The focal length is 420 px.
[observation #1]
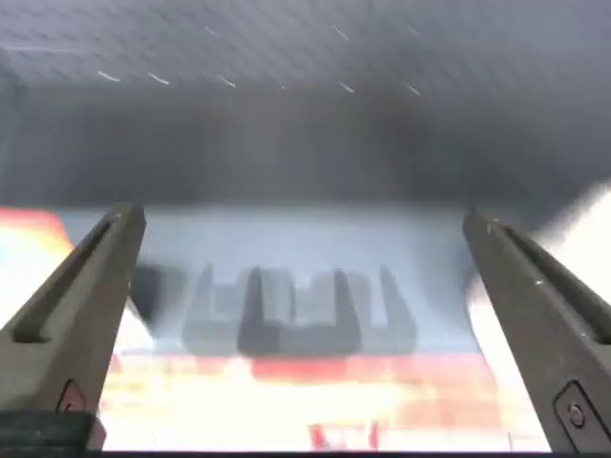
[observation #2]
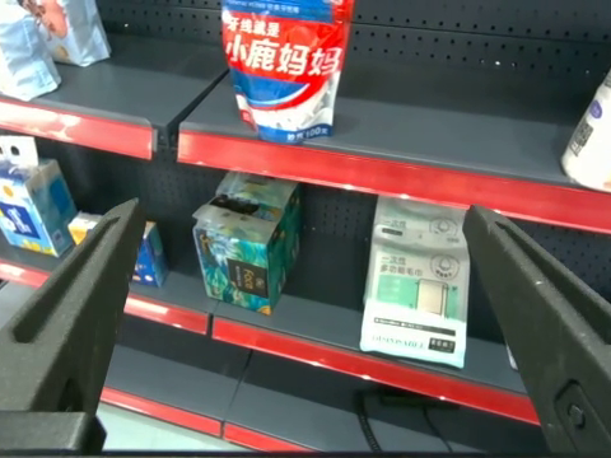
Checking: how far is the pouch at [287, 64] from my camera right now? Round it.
44 cm
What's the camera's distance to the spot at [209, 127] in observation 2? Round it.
50 cm
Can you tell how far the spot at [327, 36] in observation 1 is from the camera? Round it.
40 cm
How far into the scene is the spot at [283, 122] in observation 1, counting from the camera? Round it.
43 cm
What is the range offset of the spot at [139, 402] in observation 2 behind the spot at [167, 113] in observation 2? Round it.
43 cm
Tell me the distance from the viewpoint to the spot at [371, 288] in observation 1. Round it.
36 cm
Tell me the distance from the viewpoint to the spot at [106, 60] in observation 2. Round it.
64 cm
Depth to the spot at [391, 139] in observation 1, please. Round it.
43 cm
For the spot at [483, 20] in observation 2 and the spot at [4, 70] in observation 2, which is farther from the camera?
the spot at [483, 20] in observation 2
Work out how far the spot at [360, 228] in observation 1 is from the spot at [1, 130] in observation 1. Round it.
38 cm
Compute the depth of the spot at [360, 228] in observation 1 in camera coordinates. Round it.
38 cm
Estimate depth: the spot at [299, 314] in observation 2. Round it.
76 cm
